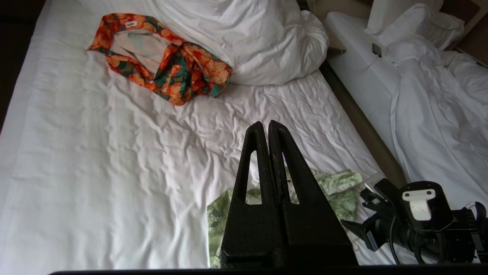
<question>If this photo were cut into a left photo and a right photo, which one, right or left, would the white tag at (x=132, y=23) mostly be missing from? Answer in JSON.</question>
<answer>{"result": "right"}</answer>
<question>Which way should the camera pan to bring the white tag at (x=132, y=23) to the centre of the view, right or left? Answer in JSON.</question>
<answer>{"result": "left"}</answer>
